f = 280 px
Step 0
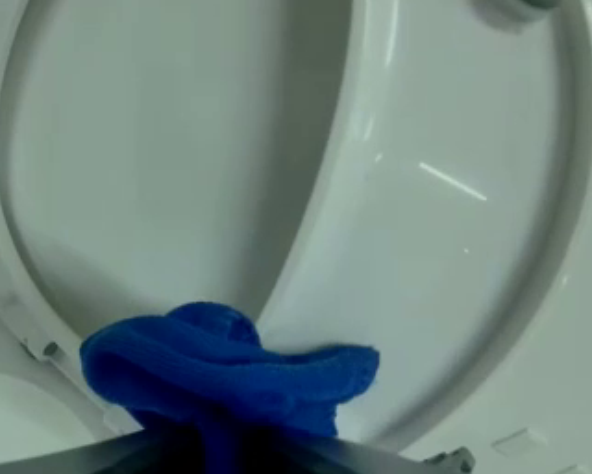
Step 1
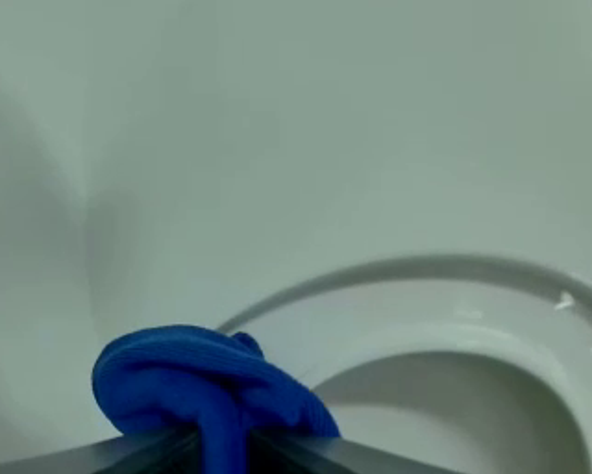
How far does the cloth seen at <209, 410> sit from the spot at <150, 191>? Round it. 0.46 meters
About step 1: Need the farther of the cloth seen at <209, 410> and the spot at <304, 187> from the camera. the spot at <304, 187>
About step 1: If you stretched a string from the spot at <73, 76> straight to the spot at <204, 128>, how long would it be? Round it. 0.36 meters
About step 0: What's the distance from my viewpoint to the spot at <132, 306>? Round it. 0.15 meters
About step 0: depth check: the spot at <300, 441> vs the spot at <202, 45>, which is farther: the spot at <202, 45>
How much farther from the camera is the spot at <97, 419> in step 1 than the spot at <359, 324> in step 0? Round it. 0.34 meters
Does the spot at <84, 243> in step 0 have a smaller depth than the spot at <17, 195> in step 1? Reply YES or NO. YES
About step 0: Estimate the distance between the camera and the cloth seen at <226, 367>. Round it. 0.09 meters
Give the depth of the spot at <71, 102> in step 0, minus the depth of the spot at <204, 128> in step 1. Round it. -0.31 meters
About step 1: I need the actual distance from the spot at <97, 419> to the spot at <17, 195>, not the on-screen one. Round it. 0.52 meters
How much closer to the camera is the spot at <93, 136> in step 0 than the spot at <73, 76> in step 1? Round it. 0.32 meters
